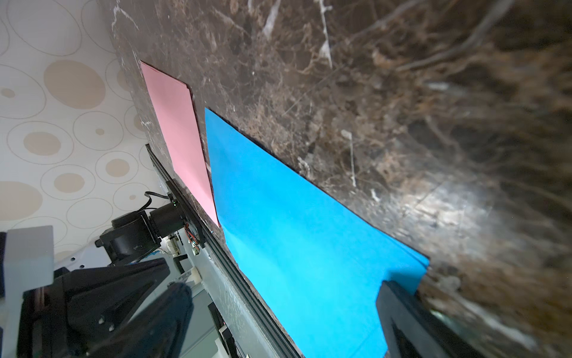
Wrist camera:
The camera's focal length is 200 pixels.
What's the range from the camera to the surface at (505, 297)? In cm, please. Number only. 6.3
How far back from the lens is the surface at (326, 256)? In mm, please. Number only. 122
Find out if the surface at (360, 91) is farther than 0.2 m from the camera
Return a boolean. False
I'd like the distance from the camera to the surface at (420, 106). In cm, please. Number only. 6.2
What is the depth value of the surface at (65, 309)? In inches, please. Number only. 6.2
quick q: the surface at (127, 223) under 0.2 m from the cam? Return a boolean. False
